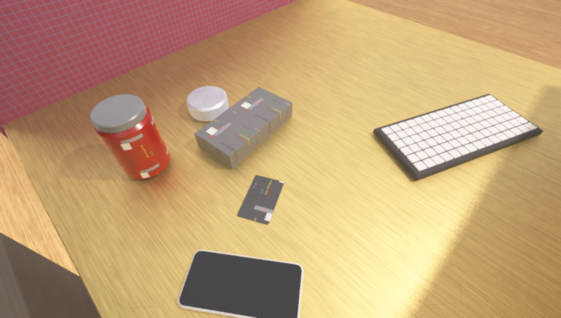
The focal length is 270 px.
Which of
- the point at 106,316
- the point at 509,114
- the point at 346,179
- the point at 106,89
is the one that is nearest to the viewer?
the point at 106,316

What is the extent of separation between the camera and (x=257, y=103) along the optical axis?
55.9 cm

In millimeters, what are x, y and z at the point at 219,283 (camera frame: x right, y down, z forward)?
(-81, 165, 362)

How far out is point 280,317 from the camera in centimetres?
33.6

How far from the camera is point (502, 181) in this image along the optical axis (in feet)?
1.553

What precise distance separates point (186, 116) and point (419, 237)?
0.496 meters

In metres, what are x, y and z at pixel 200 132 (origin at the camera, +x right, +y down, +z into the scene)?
(-0.149, -0.050, 0.506)

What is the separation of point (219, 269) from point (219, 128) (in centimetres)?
25.3

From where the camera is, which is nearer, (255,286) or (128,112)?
(255,286)

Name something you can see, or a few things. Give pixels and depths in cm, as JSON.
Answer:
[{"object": "keyboard", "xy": [454, 135], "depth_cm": 52.2}, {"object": "card", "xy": [260, 199], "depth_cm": 45.3}, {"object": "jar", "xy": [131, 135], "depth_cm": 40.5}, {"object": "box", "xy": [243, 126], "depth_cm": 51.4}]

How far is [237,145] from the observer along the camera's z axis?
484 millimetres

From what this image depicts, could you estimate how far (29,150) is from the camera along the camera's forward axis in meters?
0.533

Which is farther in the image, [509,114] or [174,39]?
[174,39]

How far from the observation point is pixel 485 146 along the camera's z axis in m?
0.503

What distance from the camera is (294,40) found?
80.3cm

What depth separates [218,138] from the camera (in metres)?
0.496

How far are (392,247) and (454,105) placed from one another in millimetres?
371

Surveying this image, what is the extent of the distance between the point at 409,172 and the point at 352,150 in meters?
0.107
